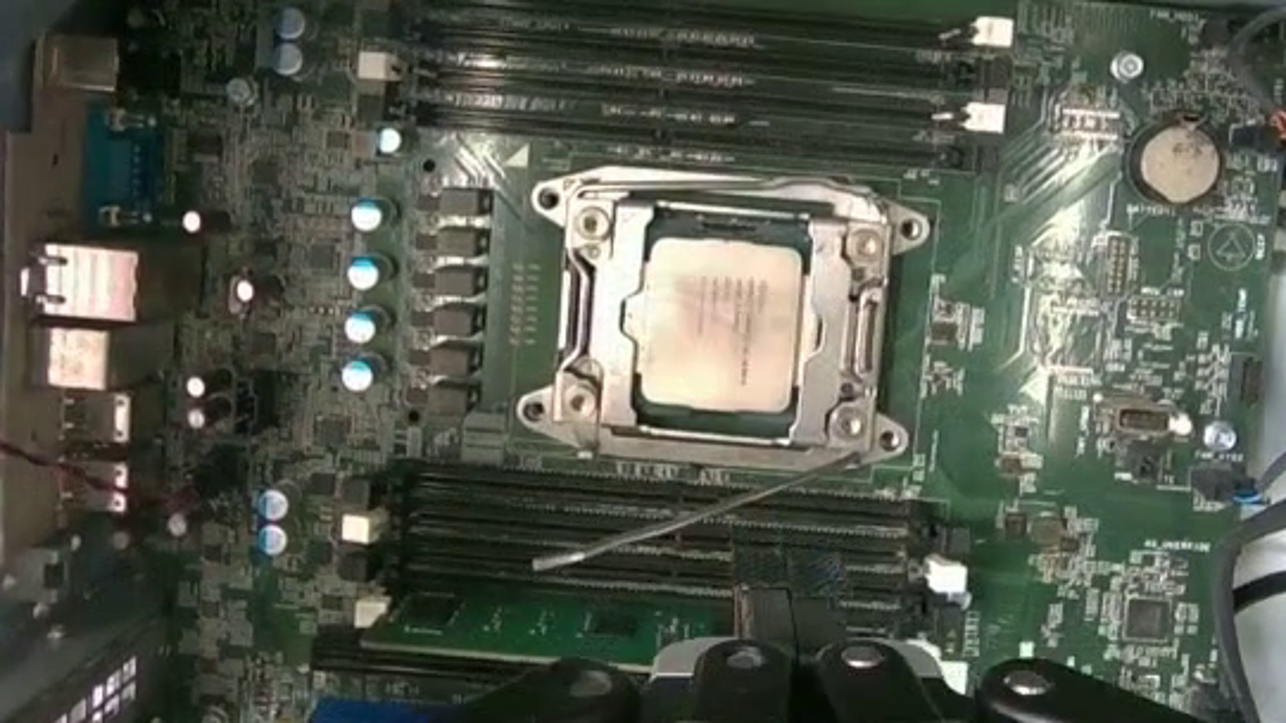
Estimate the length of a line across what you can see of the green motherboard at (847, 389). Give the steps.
True size ≈ 29.0 cm
Endpoints: (179, 360), (1255, 407)
Size in the image = sqrt((1255 - 179)^2 + (407 - 360)^2) = 1077 px
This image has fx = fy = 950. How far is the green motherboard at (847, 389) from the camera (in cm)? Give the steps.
Depth = focal length * true size / size in the image = 950 * 29.0 / 1077 = 25.6 cm
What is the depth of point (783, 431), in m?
0.249
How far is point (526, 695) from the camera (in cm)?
10.0
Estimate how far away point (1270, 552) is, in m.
0.267
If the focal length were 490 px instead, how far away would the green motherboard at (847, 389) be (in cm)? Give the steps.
Depth = focal length * true size / size in the image = 490 * 29.0 / 1077 = 13.2 cm
